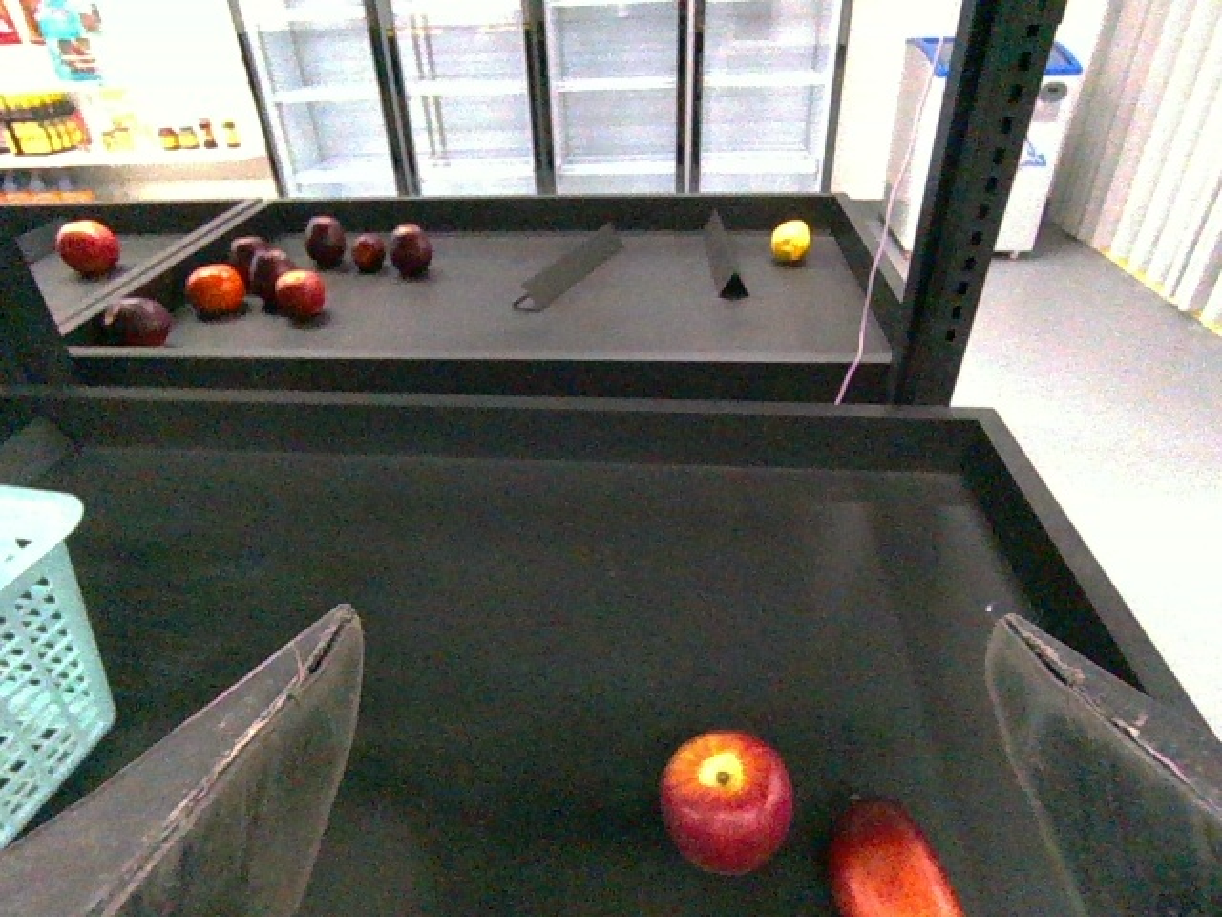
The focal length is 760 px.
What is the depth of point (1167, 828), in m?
0.072
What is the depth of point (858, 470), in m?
0.835
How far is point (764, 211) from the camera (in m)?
1.495
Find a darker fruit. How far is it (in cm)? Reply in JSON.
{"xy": [409, 243], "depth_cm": 130.8}
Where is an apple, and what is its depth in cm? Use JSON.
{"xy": [728, 793], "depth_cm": 45.4}
